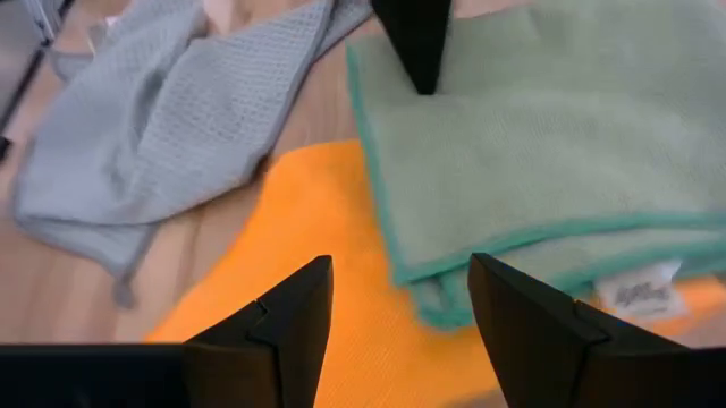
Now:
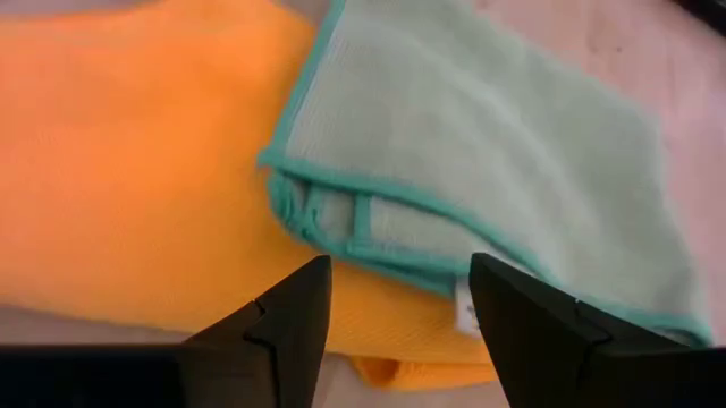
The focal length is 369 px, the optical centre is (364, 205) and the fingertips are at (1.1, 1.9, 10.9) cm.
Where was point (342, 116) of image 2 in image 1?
[423, 206]
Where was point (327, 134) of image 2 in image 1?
[422, 227]
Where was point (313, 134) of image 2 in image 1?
[414, 235]
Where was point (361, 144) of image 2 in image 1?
[449, 218]
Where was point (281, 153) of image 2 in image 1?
[404, 266]
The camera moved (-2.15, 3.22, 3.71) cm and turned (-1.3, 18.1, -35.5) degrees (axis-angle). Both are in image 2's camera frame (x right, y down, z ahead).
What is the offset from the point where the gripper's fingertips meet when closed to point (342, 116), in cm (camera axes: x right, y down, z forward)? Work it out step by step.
Same point in image 1: (423, 206)
Lens distortion: small
With the camera's turn undone = (423, 206) rotated by (1.3, -18.1, 35.5) degrees = (304, 197)
Disparity in y = 197 - 116 = 81 px
Pixels from centre = 197 - 205 = -8 px
Depth = (focal length × move down - pixels from centre × move ahead) / disparity = (369 × 3.22 - (-8) × 3.71) / 81 = (1188.18 - (-29.68)) / 81 = 1217.86 / 81 = 15.0 cm
Right of the camera = (x - centre x) × depth / focal length = (342 - 364) × 15.0 / 369 = -0.9 cm
Down from the camera = (y - centre y) × depth / focal length = (116 - 205) × 15.0 / 369 = -3.6 cm
Offset = (right, down, depth) - fingertips = (-0.9, -3.6, 15.0) - (1.1, 1.9, 10.9) = (-2.0, -5.5, 4.1) cm
Is that point where the fingertips would close? no
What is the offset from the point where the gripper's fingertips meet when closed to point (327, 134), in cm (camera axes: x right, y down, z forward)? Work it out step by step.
Same point in image 1: (422, 227)
Lens distortion: small
With the camera's turn undone = (422, 227) rotated by (1.3, -18.1, 35.5) degrees = (291, 214)
Disparity in y = 214 - 134 = 80 px
Pixels from centre = 214 - 205 = 9 px
Depth = (focal length × move down - pixels from centre × move ahead) / disparity = (369 × 3.22 - 9 × 3.71) / 80 = (1188.18 - 33.39) / 80 = 1154.79 / 80 = 14.4 cm
Right of the camera = (x - centre x) × depth / focal length = (327 - 364) × 14.4 / 369 = -1.4 cm
Down from the camera = (y - centre y) × depth / focal length = (134 - 205) × 14.4 / 369 = -2.8 cm
Offset = (right, down, depth) - fingertips = (-1.4, -2.8, 14.4) - (1.1, 1.9, 10.9) = (-2.5, -4.7, 3.5) cm
Is that point where the fingertips would close? no
